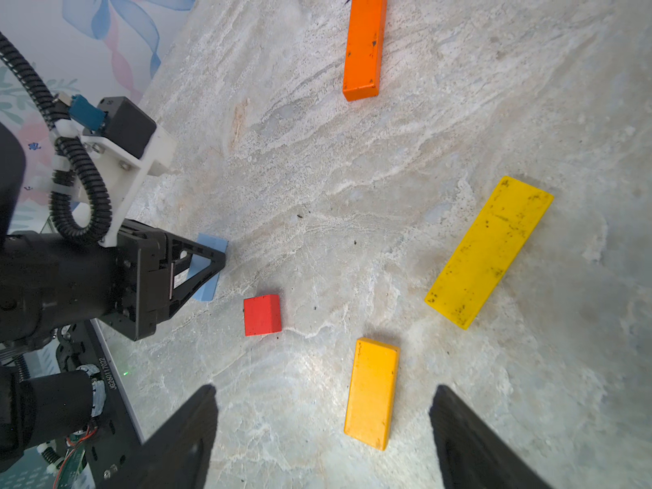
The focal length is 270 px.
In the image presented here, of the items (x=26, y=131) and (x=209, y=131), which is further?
(x=26, y=131)

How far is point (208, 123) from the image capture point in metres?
0.323

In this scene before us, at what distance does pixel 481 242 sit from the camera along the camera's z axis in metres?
0.171

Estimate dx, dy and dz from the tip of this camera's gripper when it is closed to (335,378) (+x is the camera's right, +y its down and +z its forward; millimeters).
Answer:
(7, 46, 116)

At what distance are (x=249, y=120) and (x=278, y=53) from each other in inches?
2.86

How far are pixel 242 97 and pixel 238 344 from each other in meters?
0.245

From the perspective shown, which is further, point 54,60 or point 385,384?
point 54,60

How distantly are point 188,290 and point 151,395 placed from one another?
14.4cm

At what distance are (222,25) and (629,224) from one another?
1.410ft

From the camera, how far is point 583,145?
168mm

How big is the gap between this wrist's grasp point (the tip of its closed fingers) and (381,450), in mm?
115

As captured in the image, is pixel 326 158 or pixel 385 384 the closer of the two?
pixel 385 384

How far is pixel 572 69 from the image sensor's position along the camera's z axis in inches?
6.97

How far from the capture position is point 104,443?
0.970 feet

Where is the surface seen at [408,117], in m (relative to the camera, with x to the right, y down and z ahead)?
(0.066, -0.095, 0.219)

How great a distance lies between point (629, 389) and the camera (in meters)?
0.144

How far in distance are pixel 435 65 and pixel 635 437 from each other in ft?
0.813

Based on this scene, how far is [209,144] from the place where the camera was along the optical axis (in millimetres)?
316

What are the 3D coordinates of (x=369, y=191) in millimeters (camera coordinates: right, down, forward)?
(35, -41, 223)

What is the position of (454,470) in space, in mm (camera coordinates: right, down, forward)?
(38, 62, 81)

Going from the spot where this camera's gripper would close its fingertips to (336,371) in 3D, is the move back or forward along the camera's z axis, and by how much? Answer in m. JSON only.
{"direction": "forward", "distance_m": 0.117}

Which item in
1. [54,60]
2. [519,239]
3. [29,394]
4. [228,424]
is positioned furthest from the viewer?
[54,60]

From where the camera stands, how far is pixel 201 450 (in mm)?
83

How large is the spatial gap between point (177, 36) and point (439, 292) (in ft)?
1.500

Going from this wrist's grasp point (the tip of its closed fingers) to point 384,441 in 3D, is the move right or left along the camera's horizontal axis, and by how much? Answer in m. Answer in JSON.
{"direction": "right", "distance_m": 0.037}

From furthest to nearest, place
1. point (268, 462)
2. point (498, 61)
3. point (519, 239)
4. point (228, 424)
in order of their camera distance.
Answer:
point (228, 424)
point (268, 462)
point (498, 61)
point (519, 239)

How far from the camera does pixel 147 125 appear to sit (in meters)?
0.193
